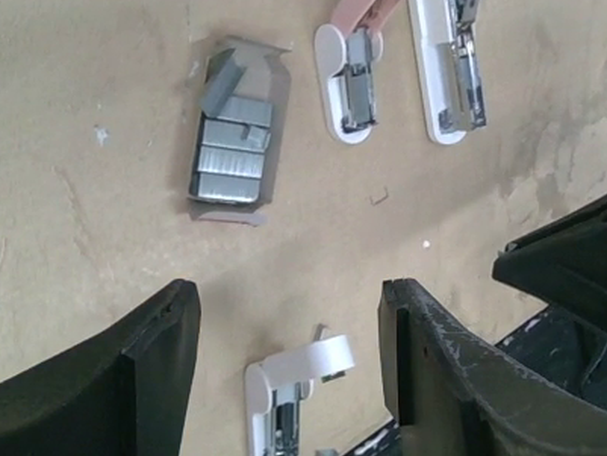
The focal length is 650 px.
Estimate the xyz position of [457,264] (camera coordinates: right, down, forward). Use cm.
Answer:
(10.2, 2.4, 42.8)

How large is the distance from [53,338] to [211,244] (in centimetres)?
8.3

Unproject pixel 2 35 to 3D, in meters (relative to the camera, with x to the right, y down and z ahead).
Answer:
(-0.122, -0.078, 0.264)

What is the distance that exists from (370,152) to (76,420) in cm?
31.2

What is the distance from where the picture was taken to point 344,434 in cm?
39.6

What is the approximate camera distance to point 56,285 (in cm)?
29.2

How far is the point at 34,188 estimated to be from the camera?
0.280 metres

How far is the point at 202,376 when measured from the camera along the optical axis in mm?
338

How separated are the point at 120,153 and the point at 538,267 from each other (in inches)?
8.56

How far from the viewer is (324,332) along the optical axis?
0.374 m

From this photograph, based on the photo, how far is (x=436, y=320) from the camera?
11.3cm

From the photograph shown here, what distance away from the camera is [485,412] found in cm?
7.5

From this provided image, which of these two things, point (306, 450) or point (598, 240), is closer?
point (598, 240)

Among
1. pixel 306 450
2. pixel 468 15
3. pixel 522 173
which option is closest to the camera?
pixel 468 15

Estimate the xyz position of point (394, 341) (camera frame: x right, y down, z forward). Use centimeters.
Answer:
(1.8, 2.2, 13.1)

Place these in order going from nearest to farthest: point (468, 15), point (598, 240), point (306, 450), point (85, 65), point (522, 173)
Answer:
point (85, 65) < point (598, 240) < point (468, 15) < point (306, 450) < point (522, 173)

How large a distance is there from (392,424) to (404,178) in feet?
0.509

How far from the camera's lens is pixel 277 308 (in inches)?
14.02

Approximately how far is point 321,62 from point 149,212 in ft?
0.391

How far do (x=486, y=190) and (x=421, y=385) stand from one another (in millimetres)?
347

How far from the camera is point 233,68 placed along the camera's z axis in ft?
1.027

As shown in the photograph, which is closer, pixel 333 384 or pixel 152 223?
pixel 152 223

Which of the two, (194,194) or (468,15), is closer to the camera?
(194,194)
